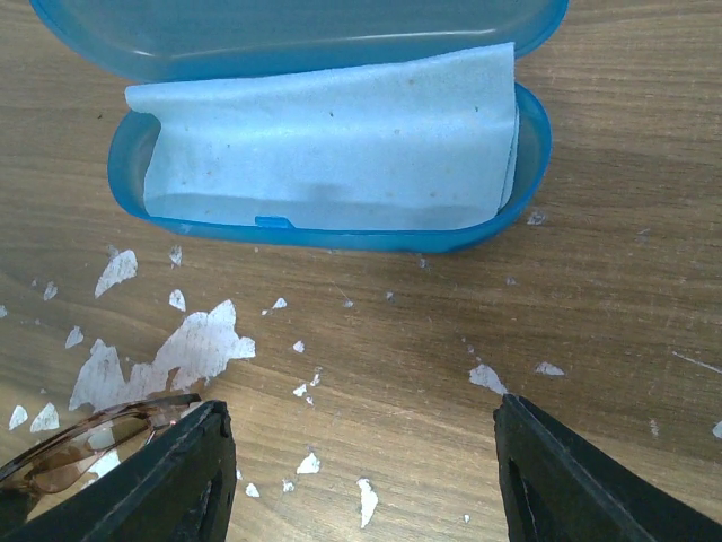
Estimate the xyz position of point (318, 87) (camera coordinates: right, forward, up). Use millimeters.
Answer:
(-15, 148, 62)

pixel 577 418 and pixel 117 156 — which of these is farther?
pixel 117 156

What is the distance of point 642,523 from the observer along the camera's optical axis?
5.2 cm

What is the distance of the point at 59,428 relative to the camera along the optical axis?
0.192 metres

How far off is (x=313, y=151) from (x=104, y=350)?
0.125 metres

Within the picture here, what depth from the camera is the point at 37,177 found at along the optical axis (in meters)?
0.217

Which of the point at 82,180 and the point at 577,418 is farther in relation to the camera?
the point at 82,180

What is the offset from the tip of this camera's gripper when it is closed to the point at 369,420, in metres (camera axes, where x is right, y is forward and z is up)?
(0.002, 0.057, -0.018)

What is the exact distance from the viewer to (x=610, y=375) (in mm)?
133

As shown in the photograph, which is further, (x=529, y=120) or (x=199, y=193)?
(x=199, y=193)

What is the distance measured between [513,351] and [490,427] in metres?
0.025

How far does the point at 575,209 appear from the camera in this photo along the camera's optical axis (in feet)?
0.467

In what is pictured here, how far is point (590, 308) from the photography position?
0.137 m

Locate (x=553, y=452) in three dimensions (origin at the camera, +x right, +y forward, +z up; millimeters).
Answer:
(31, 72, -29)

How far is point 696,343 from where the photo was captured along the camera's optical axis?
0.419ft

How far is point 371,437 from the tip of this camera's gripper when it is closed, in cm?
6.1

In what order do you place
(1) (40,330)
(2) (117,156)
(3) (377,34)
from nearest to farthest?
(3) (377,34) < (2) (117,156) < (1) (40,330)

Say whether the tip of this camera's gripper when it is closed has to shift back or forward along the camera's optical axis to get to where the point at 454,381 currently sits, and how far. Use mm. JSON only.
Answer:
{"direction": "forward", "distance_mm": 51}

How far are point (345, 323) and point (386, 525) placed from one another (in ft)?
0.226

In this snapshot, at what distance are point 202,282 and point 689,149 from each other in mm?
178

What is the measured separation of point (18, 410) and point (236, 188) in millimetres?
146

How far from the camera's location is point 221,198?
179 millimetres

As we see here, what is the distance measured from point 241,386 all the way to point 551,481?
124 millimetres

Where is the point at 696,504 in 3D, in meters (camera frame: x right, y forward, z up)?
(0.094, 0.123, -0.065)

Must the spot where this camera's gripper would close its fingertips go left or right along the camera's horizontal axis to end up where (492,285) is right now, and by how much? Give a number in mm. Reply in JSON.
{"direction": "right", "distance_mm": 43}

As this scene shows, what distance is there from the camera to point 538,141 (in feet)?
0.428

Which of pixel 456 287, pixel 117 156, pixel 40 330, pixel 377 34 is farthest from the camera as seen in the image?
pixel 40 330
